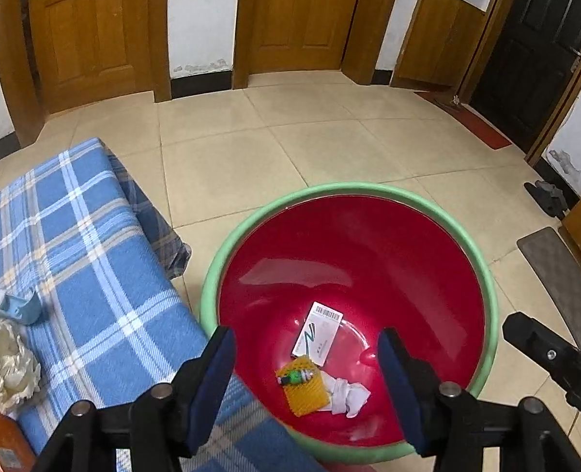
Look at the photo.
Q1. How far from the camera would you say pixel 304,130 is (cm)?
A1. Estimated at 135.8cm.

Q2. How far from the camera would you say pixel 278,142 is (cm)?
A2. The camera is 127.1cm from pixel 278,142.

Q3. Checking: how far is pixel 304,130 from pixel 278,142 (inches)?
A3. I get 6.6in.

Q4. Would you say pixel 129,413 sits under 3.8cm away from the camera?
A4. no

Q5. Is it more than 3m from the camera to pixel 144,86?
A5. no

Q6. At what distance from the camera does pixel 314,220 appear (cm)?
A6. Pixel 314,220 sits about 30.9cm away.

